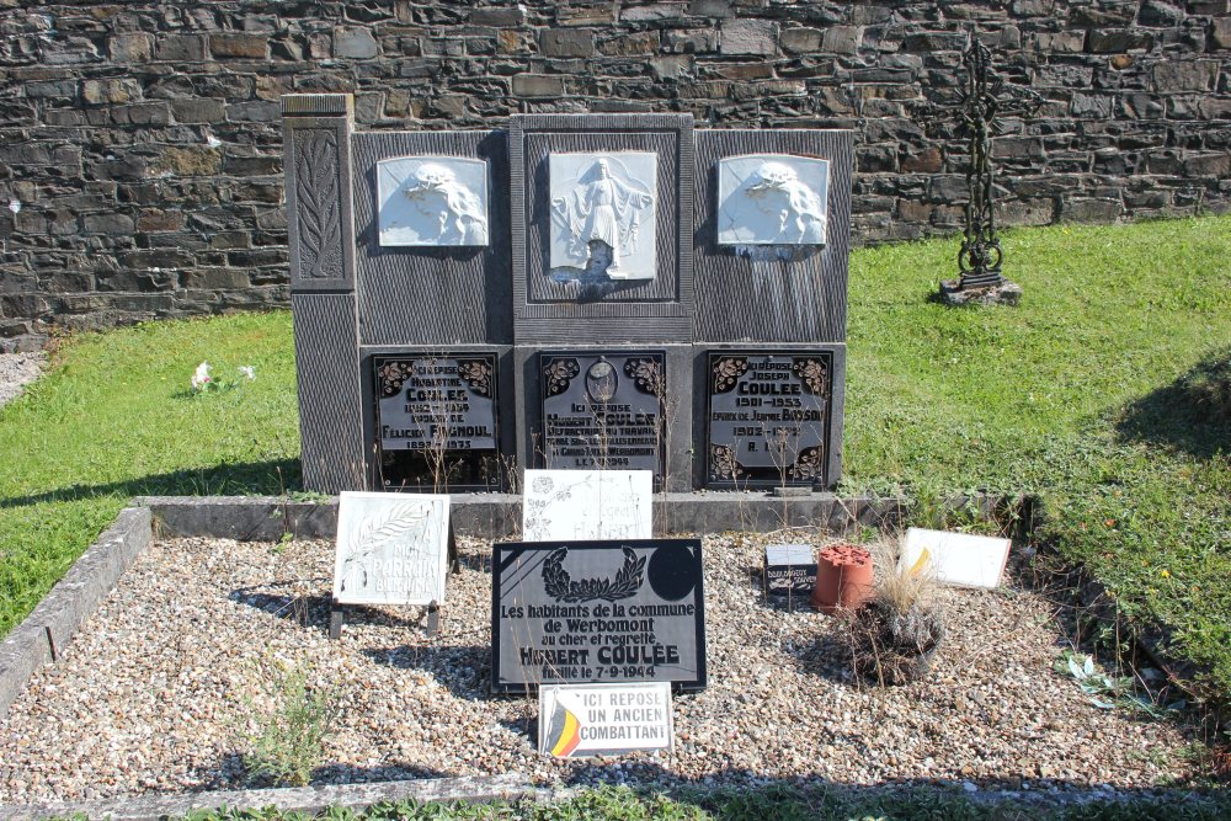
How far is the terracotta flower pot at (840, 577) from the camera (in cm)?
483.6
